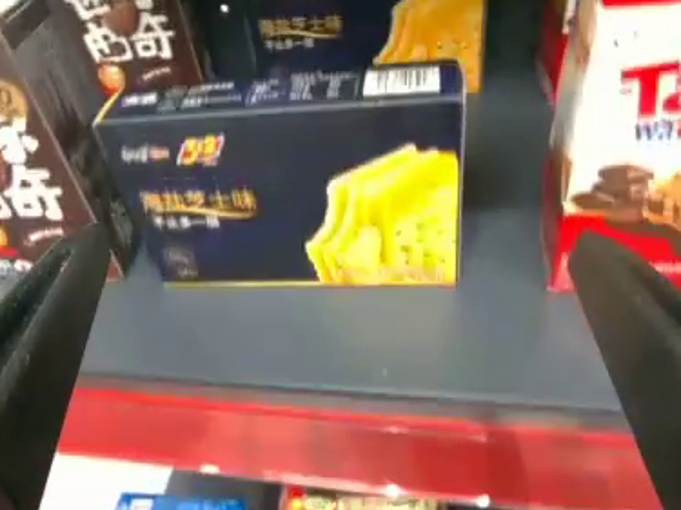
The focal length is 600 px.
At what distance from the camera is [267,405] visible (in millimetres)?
264

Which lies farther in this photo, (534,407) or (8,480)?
(534,407)

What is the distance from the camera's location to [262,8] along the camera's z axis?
0.403 metres

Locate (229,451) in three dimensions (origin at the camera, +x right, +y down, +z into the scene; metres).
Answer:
(-0.052, 0.092, 0.271)

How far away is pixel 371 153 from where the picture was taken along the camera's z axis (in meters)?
0.250

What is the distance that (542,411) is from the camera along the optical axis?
0.822ft

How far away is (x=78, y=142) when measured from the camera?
28.7cm

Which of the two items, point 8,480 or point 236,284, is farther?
point 236,284

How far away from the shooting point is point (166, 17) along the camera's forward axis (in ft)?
1.320

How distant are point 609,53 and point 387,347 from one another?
148 mm

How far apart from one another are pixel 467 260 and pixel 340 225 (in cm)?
7.6

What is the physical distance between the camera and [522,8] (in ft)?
1.379

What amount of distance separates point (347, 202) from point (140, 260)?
0.142m

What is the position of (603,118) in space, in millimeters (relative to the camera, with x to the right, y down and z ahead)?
(95, -49, 227)

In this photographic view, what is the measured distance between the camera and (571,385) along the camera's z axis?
258 millimetres

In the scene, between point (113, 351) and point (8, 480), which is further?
point (113, 351)

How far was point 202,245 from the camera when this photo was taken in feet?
0.978

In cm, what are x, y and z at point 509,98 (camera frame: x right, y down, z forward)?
(11.2, -10.5, 41.5)

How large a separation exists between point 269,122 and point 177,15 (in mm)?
206

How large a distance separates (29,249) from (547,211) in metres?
0.274
